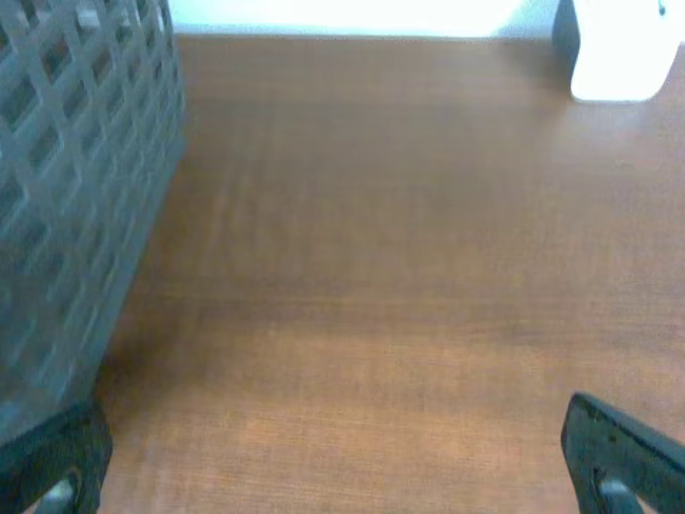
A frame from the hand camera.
- fingertips to the grey basket near (32, 97): 19.3 centimeters
